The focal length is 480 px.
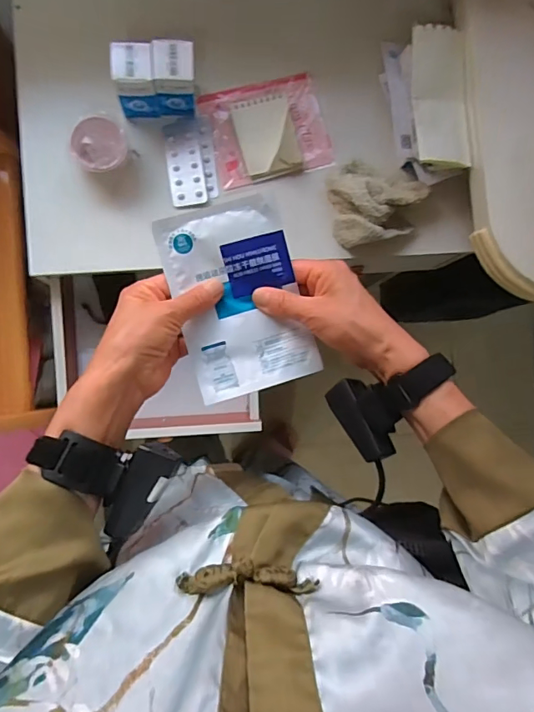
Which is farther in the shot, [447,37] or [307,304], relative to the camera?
[447,37]

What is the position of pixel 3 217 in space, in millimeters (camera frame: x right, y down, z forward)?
(-361, -190, 654)

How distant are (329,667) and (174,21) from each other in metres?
0.709

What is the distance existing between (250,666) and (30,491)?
18.0 centimetres

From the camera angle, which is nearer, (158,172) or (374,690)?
(374,690)

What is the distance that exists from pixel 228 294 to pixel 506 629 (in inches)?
11.87

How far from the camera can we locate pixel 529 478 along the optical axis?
333 mm

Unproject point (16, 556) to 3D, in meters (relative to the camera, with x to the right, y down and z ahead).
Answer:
(-0.156, 0.125, 0.298)

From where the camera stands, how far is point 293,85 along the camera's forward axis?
632mm

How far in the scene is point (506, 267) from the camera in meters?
0.592

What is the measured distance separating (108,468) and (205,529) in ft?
0.293

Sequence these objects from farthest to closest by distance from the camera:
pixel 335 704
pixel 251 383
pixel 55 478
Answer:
pixel 251 383
pixel 55 478
pixel 335 704

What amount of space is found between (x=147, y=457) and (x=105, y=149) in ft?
1.323

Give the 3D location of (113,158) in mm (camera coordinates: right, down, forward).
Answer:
(-184, -237, 572)

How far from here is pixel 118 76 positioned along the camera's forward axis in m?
0.532

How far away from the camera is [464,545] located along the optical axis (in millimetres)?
364

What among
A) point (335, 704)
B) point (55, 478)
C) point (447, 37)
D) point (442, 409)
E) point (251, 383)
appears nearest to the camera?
point (335, 704)

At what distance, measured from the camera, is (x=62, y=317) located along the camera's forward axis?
2.066ft

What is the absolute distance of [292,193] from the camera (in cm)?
63.6

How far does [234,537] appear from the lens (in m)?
0.313

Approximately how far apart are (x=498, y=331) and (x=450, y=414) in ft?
3.971

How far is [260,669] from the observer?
241 mm

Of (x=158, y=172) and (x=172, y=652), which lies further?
(x=158, y=172)
